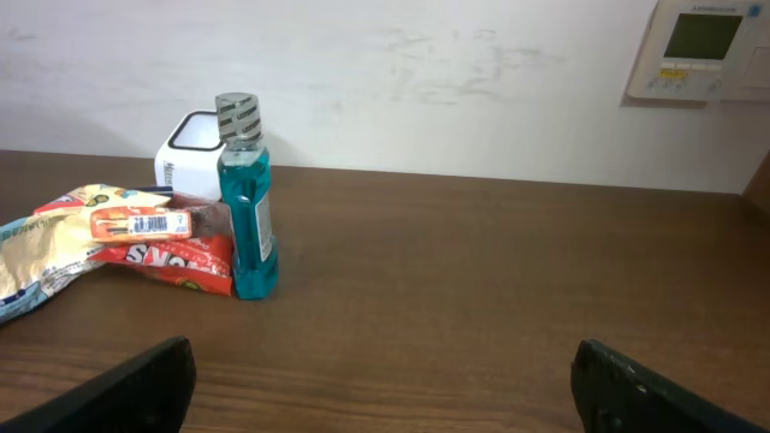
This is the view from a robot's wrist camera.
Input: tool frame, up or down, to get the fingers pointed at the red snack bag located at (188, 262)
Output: down
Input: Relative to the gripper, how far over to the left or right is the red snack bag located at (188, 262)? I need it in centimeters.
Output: left by 17.4 cm
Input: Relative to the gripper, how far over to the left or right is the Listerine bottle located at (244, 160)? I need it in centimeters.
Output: left by 10.7 cm
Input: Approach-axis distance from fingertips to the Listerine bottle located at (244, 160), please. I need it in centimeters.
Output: 21.8 cm
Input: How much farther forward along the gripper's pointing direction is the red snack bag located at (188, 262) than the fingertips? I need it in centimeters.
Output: 22.5 cm
